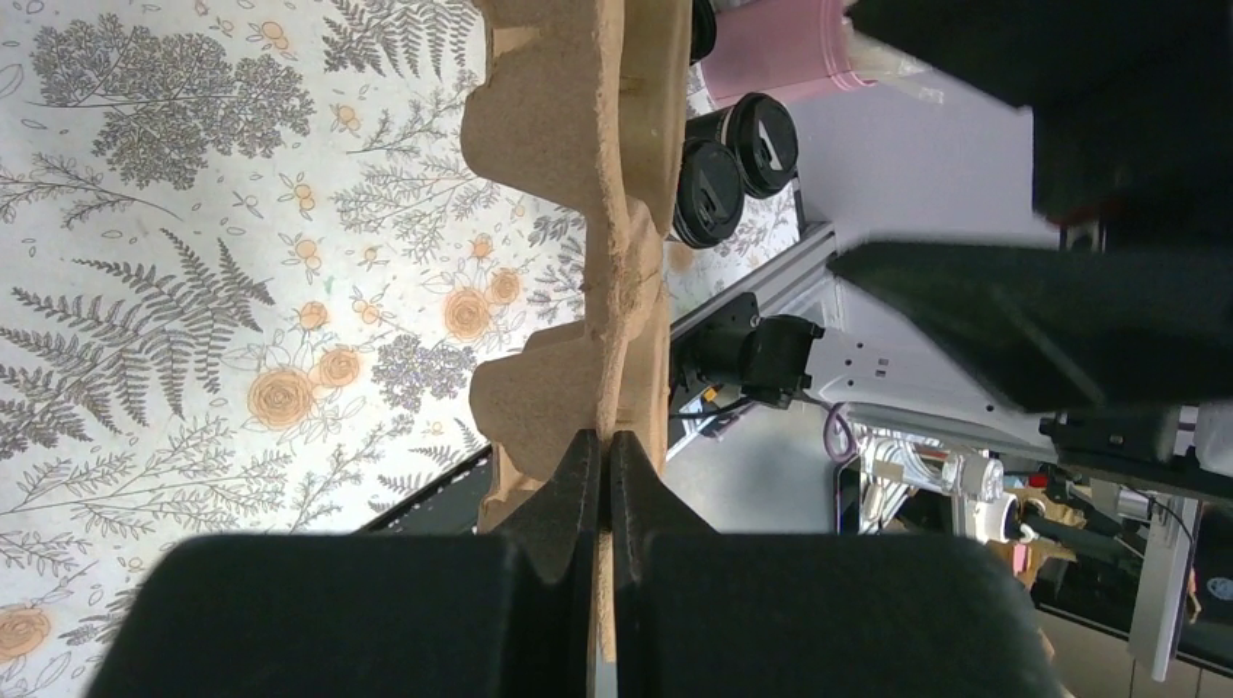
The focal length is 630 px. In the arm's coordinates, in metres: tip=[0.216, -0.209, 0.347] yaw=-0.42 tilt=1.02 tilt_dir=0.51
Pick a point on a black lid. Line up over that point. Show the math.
Black lid: pixel (708, 211)
Where the gripper would land: (554, 420)
Offset right in the image: about 0.309 m
Offset up in the image: about 0.092 m
Image right, in the arm's axes = (cos(yaw), sin(yaw)) = (cos(-0.42), sin(-0.42)) = (0.913, -0.408)
Image up, in the arm's axes = (-sin(yaw), cos(yaw)) = (0.408, 0.913)
Move = offset right * image right + offset up * image up = 0.309 * (0.913, -0.408) + 0.092 * (0.408, 0.913) = (0.320, -0.042) m
New position = tip + move = (0.216, -0.209) + (0.320, -0.042) = (0.536, -0.251) m
Length of the move = sqrt(0.320^2 + (-0.042)^2) = 0.323 m
Lined up to begin with (within 0.02 m)? 0.323 >= 0.02, so no
